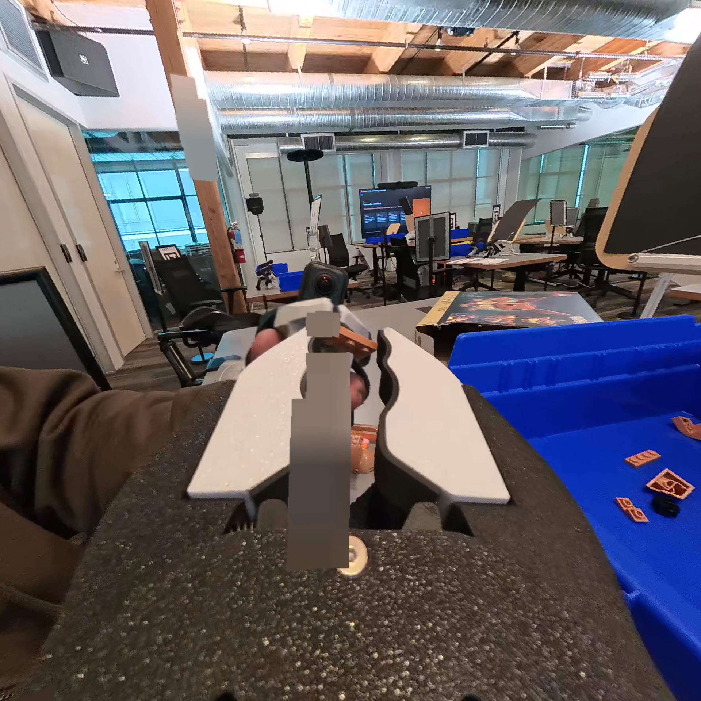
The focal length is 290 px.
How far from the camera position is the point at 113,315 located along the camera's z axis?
325.3 cm

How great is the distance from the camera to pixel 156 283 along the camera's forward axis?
5.859 ft

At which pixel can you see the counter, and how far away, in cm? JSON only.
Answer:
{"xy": [395, 317], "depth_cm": 82.5}

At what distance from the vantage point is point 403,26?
3.45m

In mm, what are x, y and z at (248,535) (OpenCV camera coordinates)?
(-18, 33, 52)

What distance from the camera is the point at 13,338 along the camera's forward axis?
622mm

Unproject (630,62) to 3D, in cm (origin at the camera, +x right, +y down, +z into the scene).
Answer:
(421.0, -433.1, 442.5)

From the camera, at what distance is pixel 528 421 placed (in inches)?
10.15

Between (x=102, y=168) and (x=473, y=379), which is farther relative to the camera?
(x=102, y=168)

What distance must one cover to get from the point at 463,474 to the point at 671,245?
0.54 metres

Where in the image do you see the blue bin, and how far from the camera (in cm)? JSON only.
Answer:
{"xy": [568, 384], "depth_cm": 25.5}

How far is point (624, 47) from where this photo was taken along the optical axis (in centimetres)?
399.6

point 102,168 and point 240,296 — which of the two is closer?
point 240,296

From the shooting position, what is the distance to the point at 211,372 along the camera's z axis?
1.908ft

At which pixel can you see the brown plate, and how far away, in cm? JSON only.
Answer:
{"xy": [356, 342], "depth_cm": 13.8}

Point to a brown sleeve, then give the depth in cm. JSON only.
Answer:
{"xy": [76, 437], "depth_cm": 30.1}

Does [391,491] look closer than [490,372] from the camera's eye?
Yes

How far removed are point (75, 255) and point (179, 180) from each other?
8.173ft

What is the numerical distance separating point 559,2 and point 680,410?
12.419ft

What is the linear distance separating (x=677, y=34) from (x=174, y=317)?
22.069 ft

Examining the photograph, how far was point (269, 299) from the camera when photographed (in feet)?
6.30
